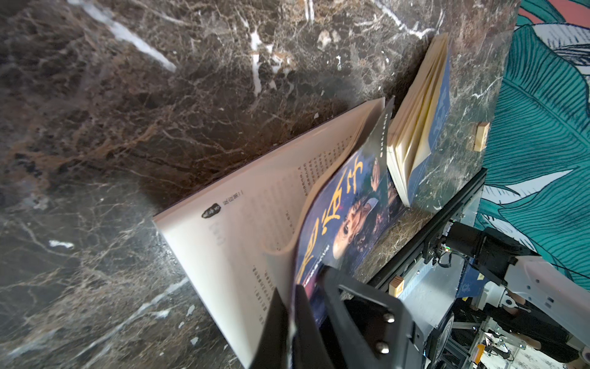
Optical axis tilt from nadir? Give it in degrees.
42
